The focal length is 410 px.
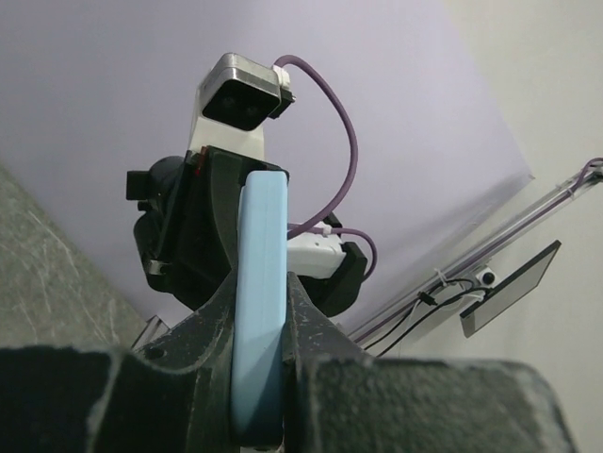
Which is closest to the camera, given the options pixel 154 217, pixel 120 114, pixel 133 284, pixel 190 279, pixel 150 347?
pixel 150 347

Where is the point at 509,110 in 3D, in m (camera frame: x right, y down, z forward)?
(0.467, -0.260, 0.933)

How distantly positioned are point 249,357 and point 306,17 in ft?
2.706

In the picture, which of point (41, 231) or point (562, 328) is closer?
point (41, 231)

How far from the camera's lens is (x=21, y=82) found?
29.67 inches

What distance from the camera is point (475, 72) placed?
0.877 m

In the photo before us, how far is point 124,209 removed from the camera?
0.816 meters

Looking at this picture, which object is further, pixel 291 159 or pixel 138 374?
pixel 291 159

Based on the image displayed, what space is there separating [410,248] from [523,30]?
1.739 ft

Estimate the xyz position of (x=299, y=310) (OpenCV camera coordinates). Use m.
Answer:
(-0.001, 0.021, 0.102)

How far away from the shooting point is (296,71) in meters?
0.806

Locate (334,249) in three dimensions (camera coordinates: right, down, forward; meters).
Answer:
(0.040, 0.028, 0.498)

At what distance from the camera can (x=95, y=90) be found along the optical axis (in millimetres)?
767

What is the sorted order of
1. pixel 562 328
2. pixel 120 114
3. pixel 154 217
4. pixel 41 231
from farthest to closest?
pixel 562 328 → pixel 120 114 → pixel 41 231 → pixel 154 217

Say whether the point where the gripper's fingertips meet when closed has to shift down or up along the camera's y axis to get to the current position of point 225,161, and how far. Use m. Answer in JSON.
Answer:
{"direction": "up", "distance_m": 0.059}

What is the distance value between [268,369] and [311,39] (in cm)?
81.6

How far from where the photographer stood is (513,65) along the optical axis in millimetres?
911

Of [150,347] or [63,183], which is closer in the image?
[150,347]

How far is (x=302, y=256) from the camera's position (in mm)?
475

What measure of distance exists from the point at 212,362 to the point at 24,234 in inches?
30.07

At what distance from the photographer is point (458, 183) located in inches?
36.22

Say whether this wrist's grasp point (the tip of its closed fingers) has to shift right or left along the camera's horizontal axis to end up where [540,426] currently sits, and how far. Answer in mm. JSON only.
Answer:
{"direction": "right", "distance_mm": 31}

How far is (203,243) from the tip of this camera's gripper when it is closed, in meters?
0.127

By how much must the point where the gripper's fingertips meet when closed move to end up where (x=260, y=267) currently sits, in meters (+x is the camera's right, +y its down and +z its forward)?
(0.002, -0.008, -0.047)

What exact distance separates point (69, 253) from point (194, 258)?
2.017 feet

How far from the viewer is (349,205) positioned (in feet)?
2.890

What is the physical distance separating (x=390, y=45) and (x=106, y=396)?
90.3 cm
